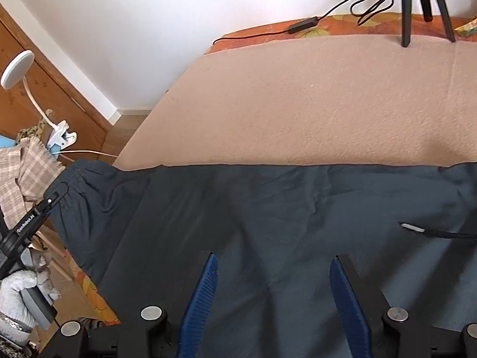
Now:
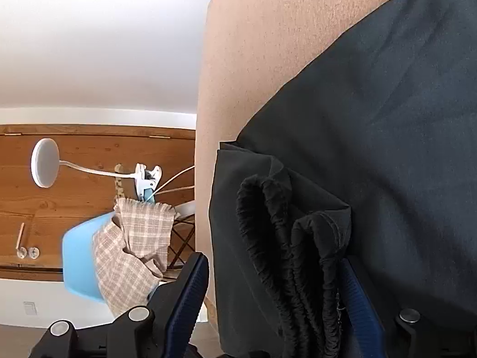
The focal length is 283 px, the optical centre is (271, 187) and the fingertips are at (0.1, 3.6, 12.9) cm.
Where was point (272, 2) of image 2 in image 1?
[241, 109]
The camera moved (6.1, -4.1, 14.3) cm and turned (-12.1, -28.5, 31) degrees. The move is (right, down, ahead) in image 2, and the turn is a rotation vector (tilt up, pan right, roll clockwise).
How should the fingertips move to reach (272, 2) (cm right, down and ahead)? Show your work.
Same point in image 1: (241, 109)
Lens distortion: noticeable, but triangulation still works here
Corrected for the turn = (241, 109) rotated by (12.1, 28.5, -31) degrees = (324, 28)
Disparity in x = 324 - 272 = 52 px
Pixels from centre = 324 - 271 = 53 px
Depth = (focal length × move right - pixels from centre × move ahead) / disparity = (283 × 6.1 - 53 × 14.3) / 52 = (1726.3 - 757.9) / 52 = 968.4 / 52 = 18.6 cm
Right of the camera ≈ 0.1 cm
Down from the camera ≈ -14.5 cm
From the fingertips = (right, down, depth) - fingertips = (0.1, -14.5, 18.6) - (0.1, 3.6, 12.9) = (0.0, -18.1, 5.7) cm
Would the fingertips close on that exact spot? no
